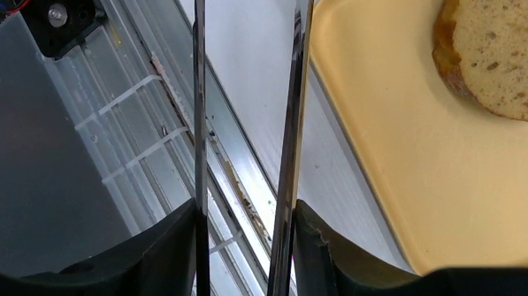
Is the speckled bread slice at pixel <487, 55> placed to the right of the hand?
Yes.
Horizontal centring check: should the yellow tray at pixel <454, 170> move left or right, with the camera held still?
Left.
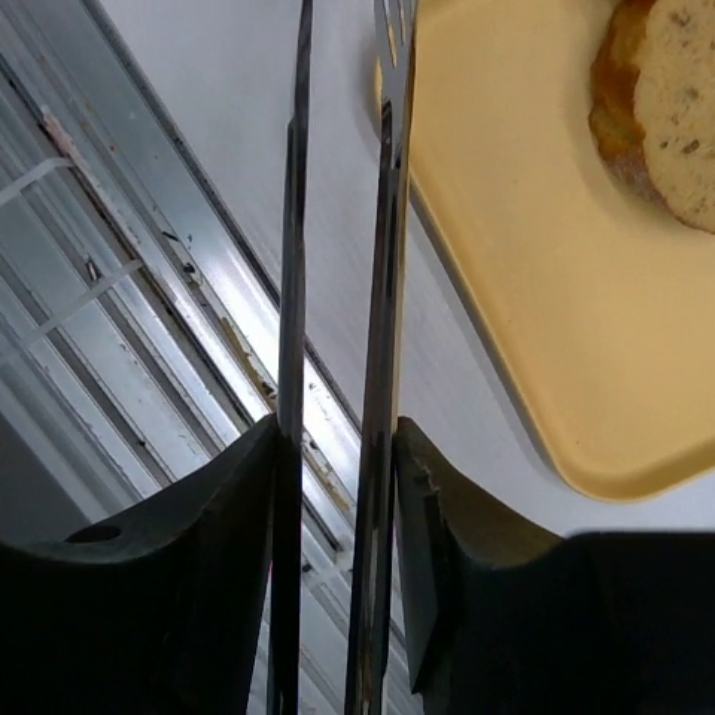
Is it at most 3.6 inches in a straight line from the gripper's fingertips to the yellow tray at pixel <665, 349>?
No.
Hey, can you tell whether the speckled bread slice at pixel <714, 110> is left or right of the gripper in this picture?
Right.
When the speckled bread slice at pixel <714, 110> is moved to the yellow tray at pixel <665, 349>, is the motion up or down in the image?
Down.
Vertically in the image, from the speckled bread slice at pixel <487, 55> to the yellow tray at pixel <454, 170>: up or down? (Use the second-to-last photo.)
Down.
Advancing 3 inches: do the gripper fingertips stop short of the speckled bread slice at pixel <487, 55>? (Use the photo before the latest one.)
Yes.
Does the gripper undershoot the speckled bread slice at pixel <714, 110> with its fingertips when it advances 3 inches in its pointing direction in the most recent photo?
Yes.
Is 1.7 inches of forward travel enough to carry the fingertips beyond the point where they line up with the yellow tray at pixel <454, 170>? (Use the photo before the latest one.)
No.
